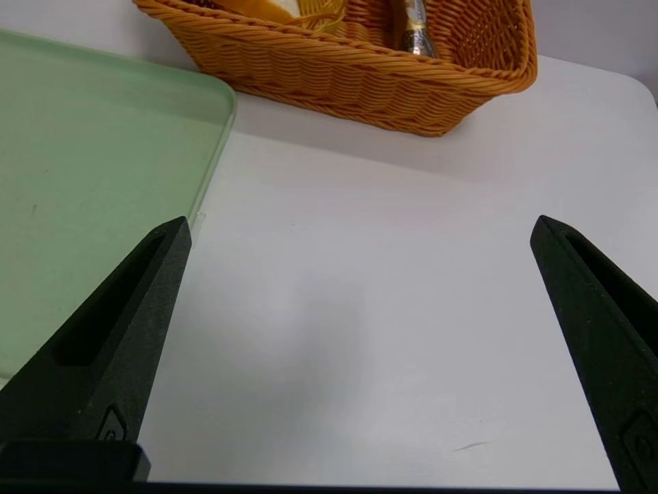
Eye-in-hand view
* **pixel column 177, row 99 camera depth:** 368 mm
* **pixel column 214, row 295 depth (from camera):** 285 mm
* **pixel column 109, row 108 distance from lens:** 351 mm
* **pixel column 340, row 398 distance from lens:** 264 mm
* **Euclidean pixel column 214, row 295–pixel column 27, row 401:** 223 mm
